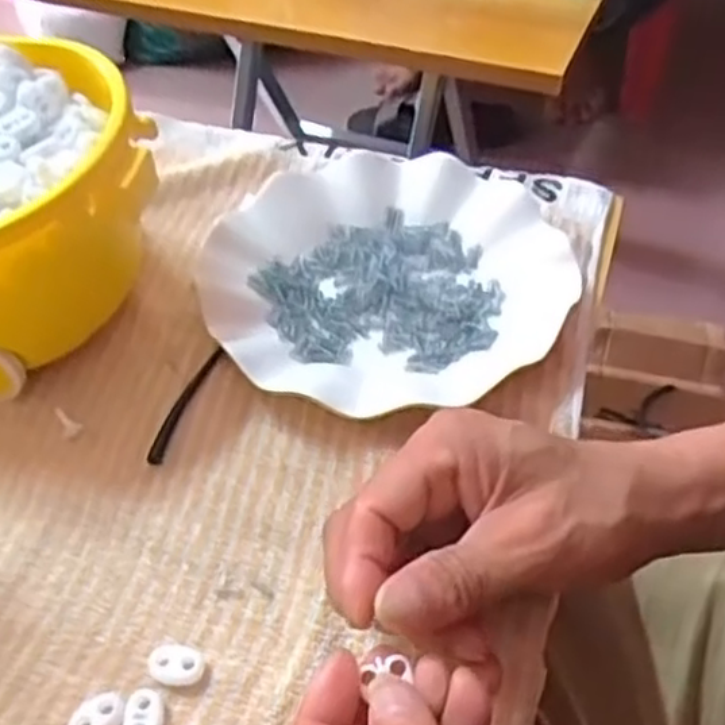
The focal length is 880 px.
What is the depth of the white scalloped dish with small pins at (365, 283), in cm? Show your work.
Endpoints: (197, 283), (581, 283)
Real size: about 20.2 cm
Size in pixels = 581 - 197 = 384 px
Distance from the camera = focal length * real size / size in pixels = 880 * 20.2 / 384 = 46.3 cm
